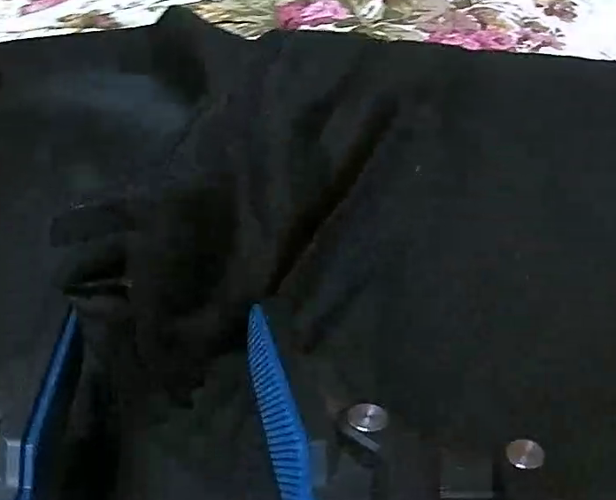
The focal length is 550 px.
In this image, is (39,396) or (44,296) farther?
(44,296)

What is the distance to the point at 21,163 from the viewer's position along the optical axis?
193 mm

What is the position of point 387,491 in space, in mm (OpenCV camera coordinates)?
(12, 33, 70)

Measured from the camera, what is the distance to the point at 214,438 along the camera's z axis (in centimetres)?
12.1

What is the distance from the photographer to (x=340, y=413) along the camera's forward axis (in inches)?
3.35

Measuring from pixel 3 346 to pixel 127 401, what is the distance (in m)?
0.050

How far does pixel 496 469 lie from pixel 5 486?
0.233 feet

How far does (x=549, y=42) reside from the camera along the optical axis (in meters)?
0.291

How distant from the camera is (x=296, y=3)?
1.090 feet

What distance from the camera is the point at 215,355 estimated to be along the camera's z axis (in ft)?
0.443

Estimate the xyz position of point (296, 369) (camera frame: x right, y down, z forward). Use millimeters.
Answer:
(-1, 21, 96)

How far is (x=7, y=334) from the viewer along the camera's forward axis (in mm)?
147

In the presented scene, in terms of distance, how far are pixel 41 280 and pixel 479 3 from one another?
1.039 feet

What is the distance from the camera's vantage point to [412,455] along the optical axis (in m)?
0.076

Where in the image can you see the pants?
(176, 189)

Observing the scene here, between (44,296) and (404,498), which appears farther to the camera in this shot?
(44,296)

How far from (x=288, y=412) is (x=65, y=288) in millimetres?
98
